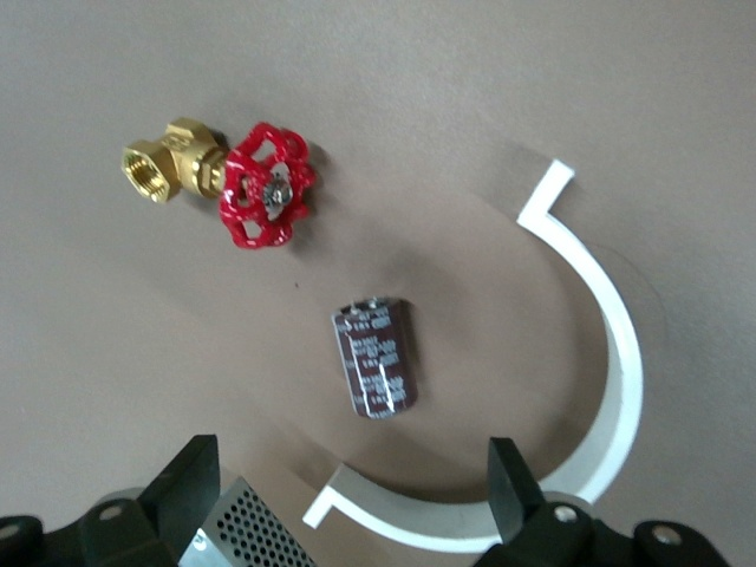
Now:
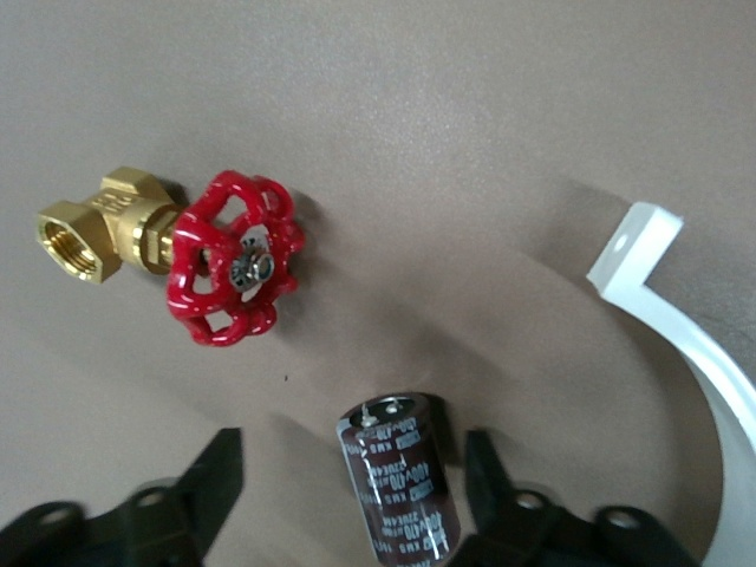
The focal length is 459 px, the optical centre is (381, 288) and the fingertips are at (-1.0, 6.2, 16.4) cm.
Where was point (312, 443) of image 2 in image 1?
[312, 334]
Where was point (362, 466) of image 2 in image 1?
[347, 341]
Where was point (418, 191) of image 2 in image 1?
[401, 146]
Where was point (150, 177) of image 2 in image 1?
[202, 126]
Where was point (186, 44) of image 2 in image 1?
[231, 24]
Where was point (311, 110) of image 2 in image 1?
[324, 80]
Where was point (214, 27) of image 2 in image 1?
[254, 13]
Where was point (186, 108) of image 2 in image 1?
[229, 74]
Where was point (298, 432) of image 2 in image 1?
[302, 326]
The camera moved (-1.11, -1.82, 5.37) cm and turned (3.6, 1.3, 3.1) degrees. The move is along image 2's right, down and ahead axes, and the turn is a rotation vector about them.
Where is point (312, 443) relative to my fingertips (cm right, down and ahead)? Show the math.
In image 1: (312, 334)
Lens distortion: small
With the camera's turn undone = (312, 334) rotated by (-3.6, -1.3, -3.1) degrees = (304, 368)
Parallax in y = 368 - 443 = -75 px
Pixels from centre = 368 - 288 = 80 px
Depth = (focal length * move down - pixels from centre * move ahead) / parallax = (459 * (-1.82) - 80 * 5.37) / (-75) = (-835.38 - 429.6) / (-75) = -1264.98 / (-75) = 16.9 cm
Right of the camera = (x - centre x) * depth / focal length = (312 - 381) * 16.9 / 459 = -2.5 cm
Down from the camera = (y - centre y) * depth / focal length = (443 - 288) * 16.9 / 459 = 5.7 cm
From the fingertips = (right, down, depth) - fingertips = (-2.5, 5.7, 16.9) - (-1.0, 6.2, 16.4) = (-1.5, -0.5, 0.5) cm
Between the fingers? yes
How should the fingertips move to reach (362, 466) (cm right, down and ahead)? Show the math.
In image 1: (347, 341)
Lens distortion: small
With the camera's turn undone = (347, 341) rotated by (-3.6, -1.3, -3.1) degrees = (340, 373)
Parallax in y = 373 - 466 = -93 px
Pixels from centre = 373 - 288 = 85 px
Depth = (focal length * move down - pixels from centre * move ahead) / parallax = (459 * (-1.82) - 85 * 5.37) / (-93) = (-835.38 - 456.45) / (-93) = -1291.83 / (-93) = 13.9 cm
Right of the camera = (x - centre x) * depth / focal length = (362 - 381) * 13.9 / 459 = -0.6 cm
Down from the camera = (y - centre y) * depth / focal length = (466 - 288) * 13.9 / 459 = 5.4 cm
From the fingertips = (right, down, depth) - fingertips = (-0.6, 5.4, 13.9) - (-1.0, 6.2, 16.4) = (0.4, -0.8, -2.5) cm
Between the fingers? maybe
